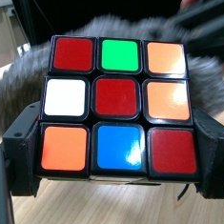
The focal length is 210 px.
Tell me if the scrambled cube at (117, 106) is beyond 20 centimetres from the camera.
no
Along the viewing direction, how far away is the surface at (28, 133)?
roughly 7.4 centimetres
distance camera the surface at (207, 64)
roughly 13.4 centimetres
